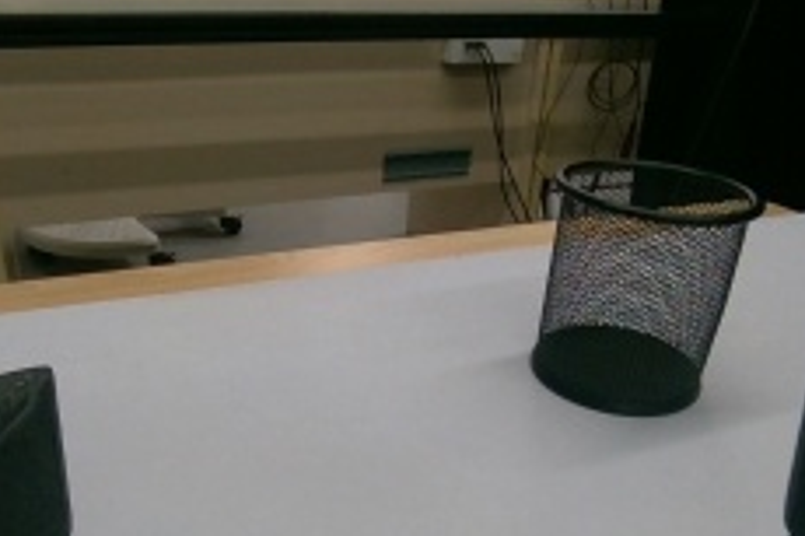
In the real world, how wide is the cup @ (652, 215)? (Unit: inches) 3.0 inches
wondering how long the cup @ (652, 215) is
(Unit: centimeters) 12.5 centimeters
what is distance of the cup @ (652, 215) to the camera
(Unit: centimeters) 30.7 centimeters
